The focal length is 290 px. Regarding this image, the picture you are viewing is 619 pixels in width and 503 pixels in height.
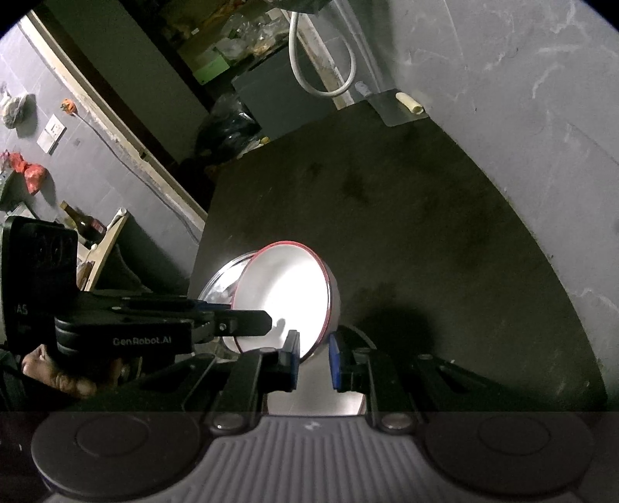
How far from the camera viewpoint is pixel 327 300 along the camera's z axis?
0.532 ft

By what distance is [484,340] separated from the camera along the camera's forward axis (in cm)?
21.0

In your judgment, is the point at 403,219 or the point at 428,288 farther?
the point at 403,219

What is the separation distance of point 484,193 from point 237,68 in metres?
2.002

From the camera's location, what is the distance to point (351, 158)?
453 millimetres

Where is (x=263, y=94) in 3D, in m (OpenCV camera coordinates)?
(-0.220, -0.763, 1.075)

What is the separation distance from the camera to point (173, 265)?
4.251 feet

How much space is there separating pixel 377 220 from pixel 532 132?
21.5 centimetres

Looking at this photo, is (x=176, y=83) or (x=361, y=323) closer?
(x=361, y=323)

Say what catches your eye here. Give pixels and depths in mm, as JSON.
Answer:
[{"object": "bottle", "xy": [83, 222], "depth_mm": 965}]

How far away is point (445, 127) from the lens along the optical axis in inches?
14.93

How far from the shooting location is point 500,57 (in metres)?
0.147

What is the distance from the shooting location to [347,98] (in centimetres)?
79.6

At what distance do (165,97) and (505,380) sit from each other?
7.014 ft

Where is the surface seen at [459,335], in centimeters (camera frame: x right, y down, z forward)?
(12.7, 5.8, 22.4)

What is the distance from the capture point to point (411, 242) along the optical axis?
1.002 feet

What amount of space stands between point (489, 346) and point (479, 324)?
2.3cm

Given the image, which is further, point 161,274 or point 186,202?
point 161,274
